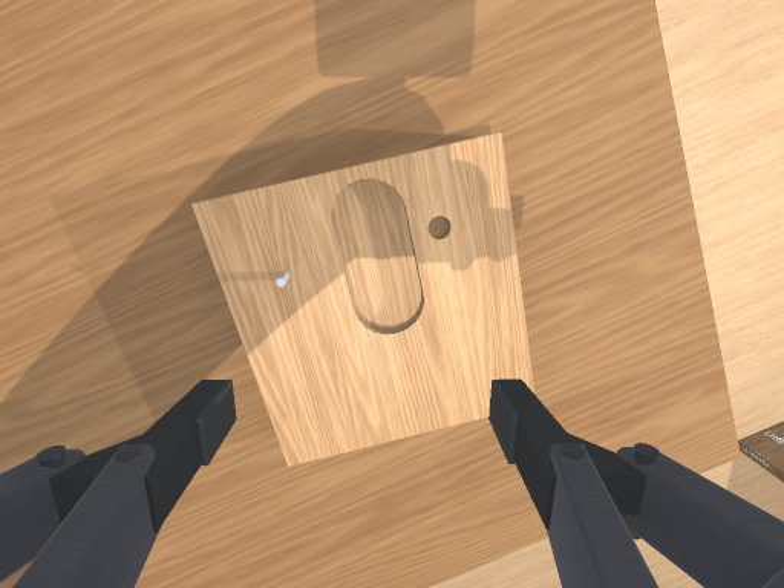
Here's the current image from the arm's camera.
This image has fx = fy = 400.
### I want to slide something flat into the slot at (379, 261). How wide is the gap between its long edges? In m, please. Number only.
0.039

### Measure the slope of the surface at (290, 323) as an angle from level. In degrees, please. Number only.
0

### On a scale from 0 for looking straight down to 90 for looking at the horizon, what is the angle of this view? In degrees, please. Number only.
18

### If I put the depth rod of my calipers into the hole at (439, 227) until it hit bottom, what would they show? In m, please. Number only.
0.010

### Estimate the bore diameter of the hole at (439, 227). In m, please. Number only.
0.012

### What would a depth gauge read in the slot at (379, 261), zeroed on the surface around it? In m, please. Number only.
0.009

